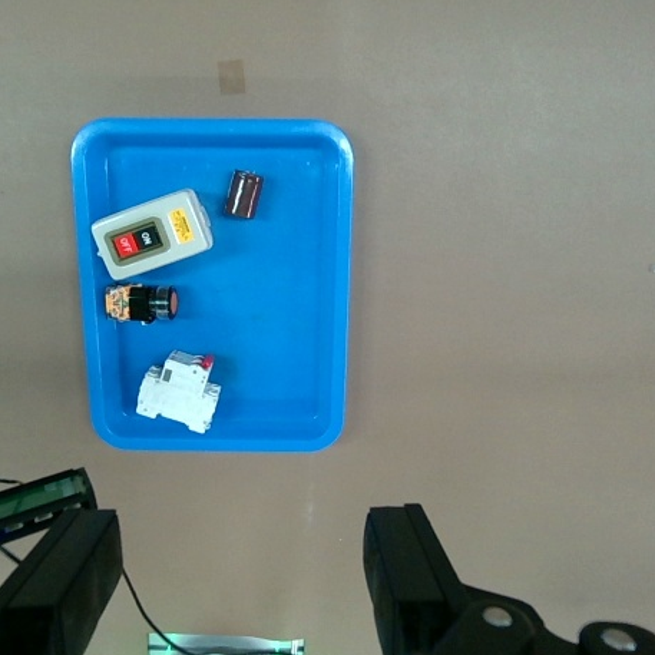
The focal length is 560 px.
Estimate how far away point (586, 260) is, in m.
0.57
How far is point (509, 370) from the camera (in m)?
0.60
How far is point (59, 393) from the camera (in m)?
0.61
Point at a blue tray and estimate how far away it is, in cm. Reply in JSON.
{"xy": [265, 298], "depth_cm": 57.8}
